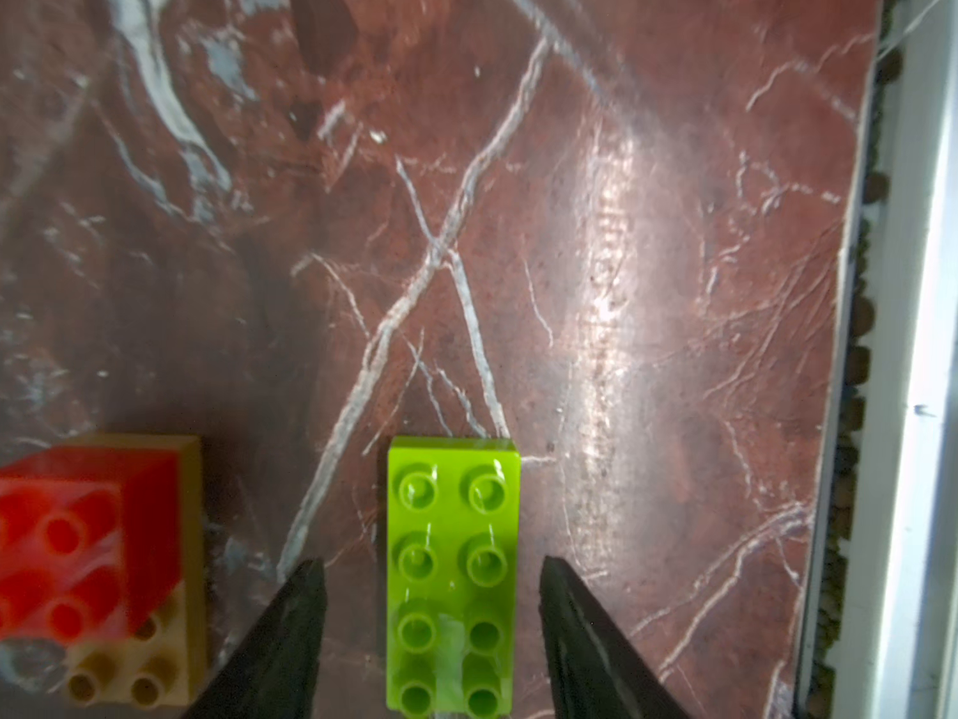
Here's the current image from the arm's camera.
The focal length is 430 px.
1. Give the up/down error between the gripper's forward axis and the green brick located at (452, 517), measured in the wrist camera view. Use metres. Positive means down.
-0.004
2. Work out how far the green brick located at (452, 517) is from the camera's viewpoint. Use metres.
0.104
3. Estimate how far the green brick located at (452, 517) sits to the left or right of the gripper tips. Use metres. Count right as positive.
0.005
